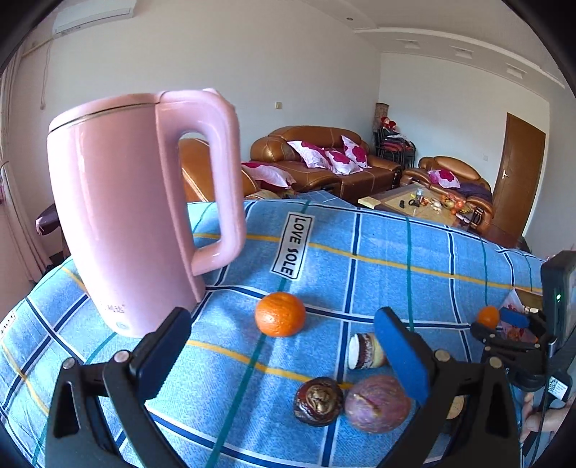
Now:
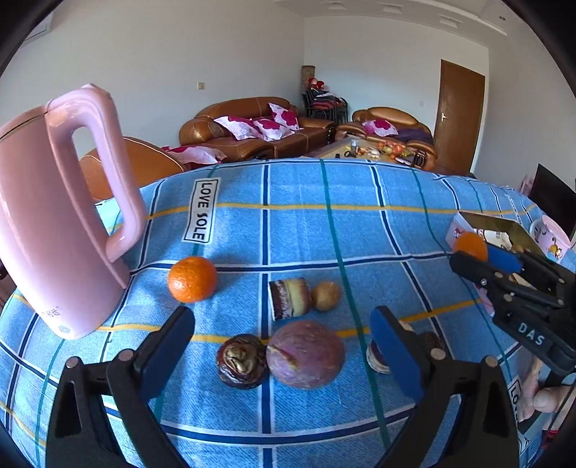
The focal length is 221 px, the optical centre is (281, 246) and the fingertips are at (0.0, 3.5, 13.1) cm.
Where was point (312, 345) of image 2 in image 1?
[394, 398]
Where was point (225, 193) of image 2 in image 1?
[318, 234]
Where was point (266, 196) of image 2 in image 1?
[355, 245]
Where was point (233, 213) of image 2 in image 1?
[324, 256]
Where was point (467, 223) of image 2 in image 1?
[518, 300]
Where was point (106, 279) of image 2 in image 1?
[181, 289]
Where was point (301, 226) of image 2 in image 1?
[383, 282]
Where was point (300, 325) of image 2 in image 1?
[384, 379]
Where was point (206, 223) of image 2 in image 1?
[295, 259]
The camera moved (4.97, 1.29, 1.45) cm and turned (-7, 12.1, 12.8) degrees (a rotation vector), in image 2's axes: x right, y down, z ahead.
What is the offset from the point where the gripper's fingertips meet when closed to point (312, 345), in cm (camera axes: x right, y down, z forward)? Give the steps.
In image 1: (394, 398)
Lens distortion: too large to triangulate
Depth by eye ≈ 11.5 cm
Right of the camera ≈ 1.8 cm
Down from the camera ≈ 5.6 cm
Offset = (right, down, depth) - fingertips = (1.8, 5.6, 11.5) - (0.0, 3.5, 13.1) = (1.8, 2.1, -1.6) cm
Would closing now pinch that exact spot? maybe
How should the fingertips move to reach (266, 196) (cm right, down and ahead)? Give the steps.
In image 1: (355, 245)
Lens distortion: too large to triangulate
Depth by eye ≈ 26.9 cm
Right of the camera = (x - centre x) × depth / focal length = (266 - 281) × 26.9 / 221 = -1.8 cm
Down from the camera = (y - centre y) × depth / focal length = (196 - 246) × 26.9 / 221 = -6.1 cm
Offset = (right, down, depth) - fingertips = (-1.8, -6.1, 26.9) - (0.0, 3.5, 13.1) = (-1.8, -9.6, 13.8) cm
Would closing now pinch that exact spot? no
